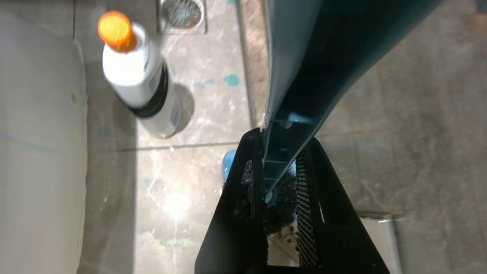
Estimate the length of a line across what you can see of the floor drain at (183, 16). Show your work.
True size ≈ 9.2 cm
Edges: (158, 16), (205, 16)
Size in pixels = 205 - 158 = 47 px
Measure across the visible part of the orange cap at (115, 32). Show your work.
True size ≈ 3.1 cm
Edges: (100, 37), (131, 27)
Size in pixels = sqrt((131 - 100)^2 + (37 - 27)^2) = 33 px
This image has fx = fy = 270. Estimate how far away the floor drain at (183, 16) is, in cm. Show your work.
Depth = focal length * true size / size in pixels = 270 * 9.2 / 47 = 52.9 cm
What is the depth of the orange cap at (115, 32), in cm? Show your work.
Depth = focal length * true size / size in pixels = 270 * 3.1 / 33 = 25.4 cm
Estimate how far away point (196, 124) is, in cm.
52.4
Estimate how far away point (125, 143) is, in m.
0.49
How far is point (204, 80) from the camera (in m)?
0.53
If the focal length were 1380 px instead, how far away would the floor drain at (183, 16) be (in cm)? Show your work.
Depth = focal length * true size / size in pixels = 1380 * 9.2 / 47 = 270.1 cm
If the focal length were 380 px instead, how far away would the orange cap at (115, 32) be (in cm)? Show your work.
Depth = focal length * true size / size in pixels = 380 * 3.1 / 33 = 35.7 cm
